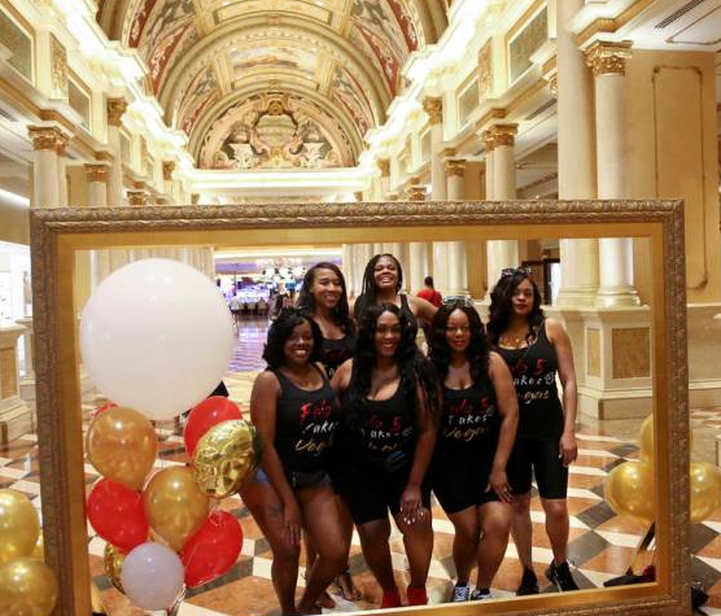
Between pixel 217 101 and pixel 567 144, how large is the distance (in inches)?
958

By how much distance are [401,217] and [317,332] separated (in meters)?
0.57

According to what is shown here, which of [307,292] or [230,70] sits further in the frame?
[230,70]

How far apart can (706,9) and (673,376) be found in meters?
5.35

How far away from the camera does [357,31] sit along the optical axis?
2324cm

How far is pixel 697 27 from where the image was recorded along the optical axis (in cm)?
751

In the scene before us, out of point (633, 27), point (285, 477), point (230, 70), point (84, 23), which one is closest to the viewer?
point (285, 477)

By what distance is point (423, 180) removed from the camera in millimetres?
19049

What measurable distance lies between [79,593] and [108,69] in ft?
45.3

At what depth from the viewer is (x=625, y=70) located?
8099mm

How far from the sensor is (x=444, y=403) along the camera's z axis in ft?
10.0

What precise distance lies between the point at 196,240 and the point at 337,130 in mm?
30082

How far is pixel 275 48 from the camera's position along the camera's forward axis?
26.9 meters

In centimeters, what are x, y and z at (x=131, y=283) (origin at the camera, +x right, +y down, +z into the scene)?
(-85, -9, 284)

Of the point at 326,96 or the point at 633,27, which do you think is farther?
the point at 326,96

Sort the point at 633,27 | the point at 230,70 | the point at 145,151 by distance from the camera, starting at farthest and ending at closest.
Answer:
1. the point at 230,70
2. the point at 145,151
3. the point at 633,27

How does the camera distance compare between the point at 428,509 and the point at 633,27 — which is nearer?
the point at 428,509

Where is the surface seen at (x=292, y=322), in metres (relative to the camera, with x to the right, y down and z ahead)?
(-0.27, 0.06, 3.03)

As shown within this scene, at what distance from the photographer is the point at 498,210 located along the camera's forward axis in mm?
2994

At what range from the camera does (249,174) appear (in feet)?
103

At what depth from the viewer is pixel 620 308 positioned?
758cm

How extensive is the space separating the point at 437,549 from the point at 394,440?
1.50 metres

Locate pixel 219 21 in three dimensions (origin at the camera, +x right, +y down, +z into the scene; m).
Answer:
(-4.29, -8.78, 23.27)
